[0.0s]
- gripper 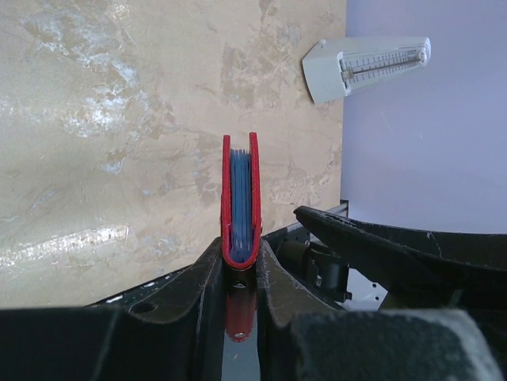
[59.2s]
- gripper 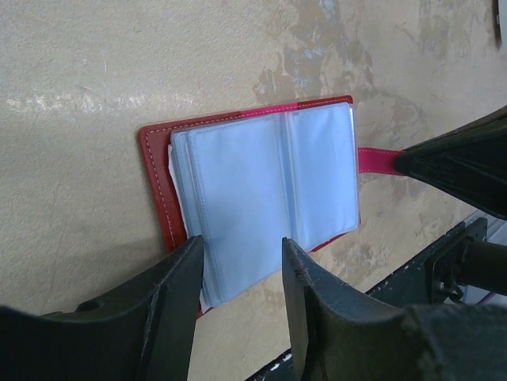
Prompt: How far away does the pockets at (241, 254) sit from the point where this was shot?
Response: roughly 17.2 cm

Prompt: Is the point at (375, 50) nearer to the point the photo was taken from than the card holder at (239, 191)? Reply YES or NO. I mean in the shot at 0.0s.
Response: NO

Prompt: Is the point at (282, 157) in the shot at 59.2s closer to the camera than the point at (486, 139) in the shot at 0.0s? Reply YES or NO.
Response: YES

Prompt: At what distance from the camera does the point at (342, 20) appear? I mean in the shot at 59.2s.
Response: roughly 21.9 cm

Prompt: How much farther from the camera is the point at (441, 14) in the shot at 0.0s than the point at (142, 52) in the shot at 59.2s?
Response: 45.6 cm

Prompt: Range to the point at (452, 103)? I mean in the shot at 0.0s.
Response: roughly 60.5 cm

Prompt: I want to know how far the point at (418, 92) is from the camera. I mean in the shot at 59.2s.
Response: roughly 30.5 cm

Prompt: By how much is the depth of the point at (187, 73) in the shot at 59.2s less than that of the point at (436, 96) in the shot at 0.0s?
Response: 47.0 cm

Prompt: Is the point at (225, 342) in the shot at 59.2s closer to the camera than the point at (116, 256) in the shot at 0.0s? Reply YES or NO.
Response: YES

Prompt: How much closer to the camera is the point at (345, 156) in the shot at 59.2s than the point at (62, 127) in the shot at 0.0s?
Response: 6.5 cm

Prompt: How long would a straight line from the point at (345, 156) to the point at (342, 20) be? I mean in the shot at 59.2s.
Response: roughly 9.8 cm

